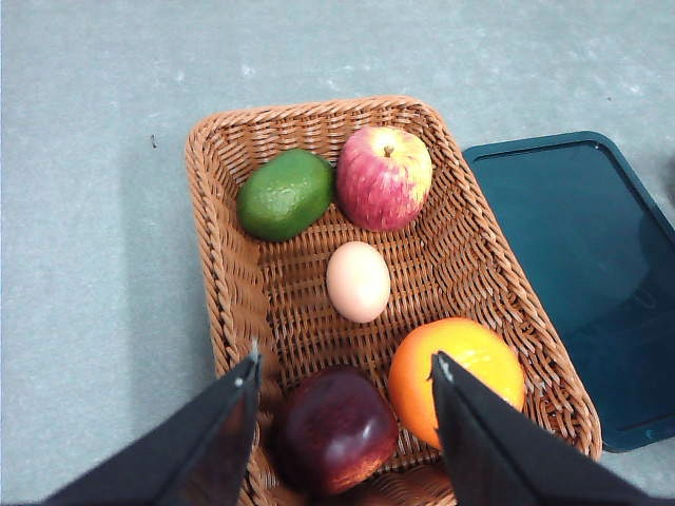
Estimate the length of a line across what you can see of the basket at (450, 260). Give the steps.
Actual span ≈ 19.9 cm
Edge pixels: (208, 317), (520, 267)
Span in pixels = sqrt((520 - 208)^2 + (317 - 267)^2) = 316 px
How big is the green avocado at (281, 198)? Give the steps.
Actual span ≈ 7.8 cm
Edge pixels: (243, 227), (328, 163)
Span in pixels = sqrt((328 - 243)^2 + (227 - 163)^2) = 106 px
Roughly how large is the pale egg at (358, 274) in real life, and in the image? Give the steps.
Actual span ≈ 5.5 cm
Edge pixels: (358, 241), (358, 322)
Span in pixels = 322 - 241 = 81 px
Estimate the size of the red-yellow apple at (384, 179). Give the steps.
Actual span ≈ 7.6 cm
Edge pixels: (384, 127), (384, 230)
Span in pixels = 230 - 127 = 103 px
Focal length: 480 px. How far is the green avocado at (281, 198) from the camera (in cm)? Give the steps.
Depth = focal length * actual span / span in pixels = 480 * 7.8 / 106 = 35.3 cm
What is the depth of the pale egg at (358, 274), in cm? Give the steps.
Depth = focal length * actual span / span in pixels = 480 * 5.5 / 81 = 32.6 cm
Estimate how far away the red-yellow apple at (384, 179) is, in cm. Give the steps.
Depth = focal length * actual span / span in pixels = 480 * 7.6 / 103 = 35.4 cm
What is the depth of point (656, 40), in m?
0.587
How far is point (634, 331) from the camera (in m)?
0.366
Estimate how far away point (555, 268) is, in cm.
39.0
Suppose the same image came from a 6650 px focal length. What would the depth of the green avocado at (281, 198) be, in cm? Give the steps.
Depth = focal length * actual span / span in pixels = 6650 * 7.8 / 106 = 489.3 cm
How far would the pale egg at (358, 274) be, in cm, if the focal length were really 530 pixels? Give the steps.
Depth = focal length * actual span / span in pixels = 530 * 5.5 / 81 = 36.0 cm
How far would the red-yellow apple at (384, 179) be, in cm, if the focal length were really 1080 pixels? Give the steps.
Depth = focal length * actual span / span in pixels = 1080 * 7.6 / 103 = 79.7 cm
